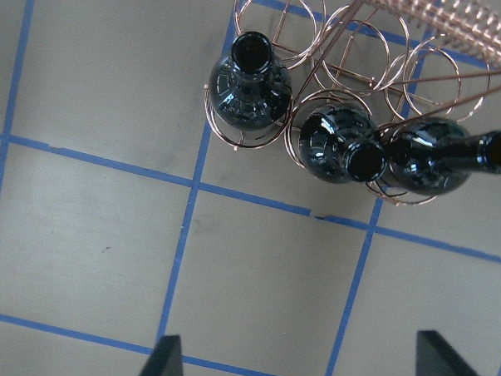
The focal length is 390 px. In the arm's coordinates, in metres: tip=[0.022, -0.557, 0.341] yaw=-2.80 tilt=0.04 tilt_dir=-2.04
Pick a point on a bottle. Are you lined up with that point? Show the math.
Bottle: pixel (433, 154)
Going straight down, the gripper lands at: (269, 222)
Offset right in the image ≈ 0.122 m
Offset up in the image ≈ 0.078 m
Image right, in the arm's axes = (cos(yaw), sin(yaw)) = (cos(-2.80), sin(-2.80)) = (-0.942, -0.335)
Image up, in the arm's axes = (-sin(yaw), cos(yaw)) = (0.335, -0.942)
Move = offset right × image right + offset up × image up = 0.122 × (-0.942, -0.335) + 0.078 × (0.335, -0.942) = (-0.089, -0.114) m
Target = tip + move = (0.022, -0.557) + (-0.089, -0.114) = (-0.067, -0.671) m
Length of the move = √((-0.089)² + (-0.114)²) = 0.145 m
Lined up (within 0.02 m)? 0.145 ≥ 0.02, so no
